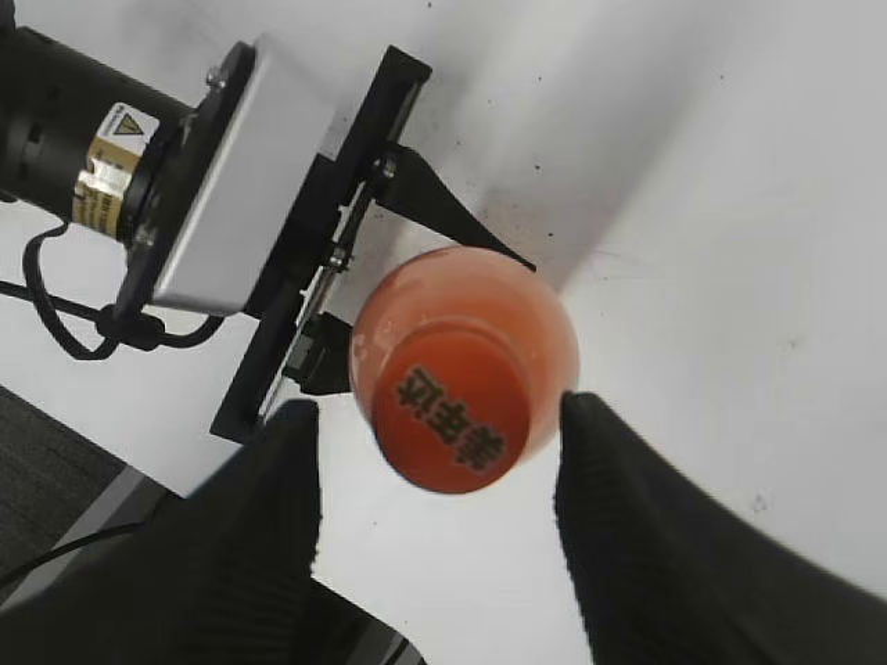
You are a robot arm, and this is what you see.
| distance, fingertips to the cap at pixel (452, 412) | 0.7 centimetres. |
